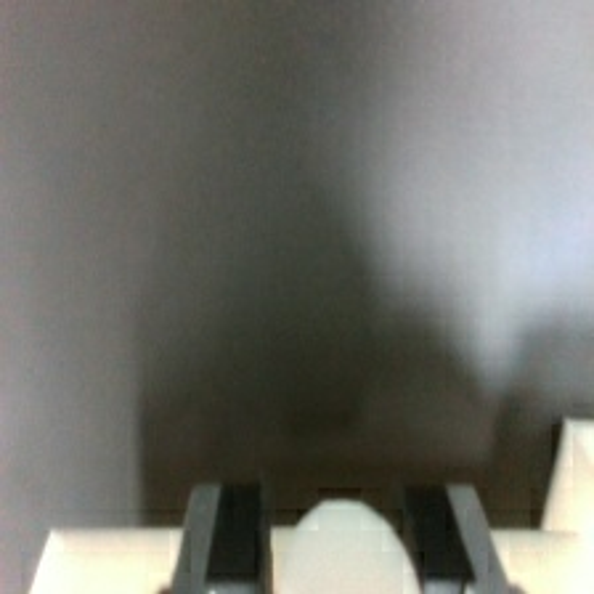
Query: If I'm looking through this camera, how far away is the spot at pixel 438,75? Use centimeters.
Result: About 9.1 cm
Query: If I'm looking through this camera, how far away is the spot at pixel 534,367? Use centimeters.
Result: About 11.0 cm
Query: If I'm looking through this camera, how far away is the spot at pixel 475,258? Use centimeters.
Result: About 10.2 cm
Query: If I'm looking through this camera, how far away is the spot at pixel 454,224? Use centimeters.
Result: About 10.0 cm
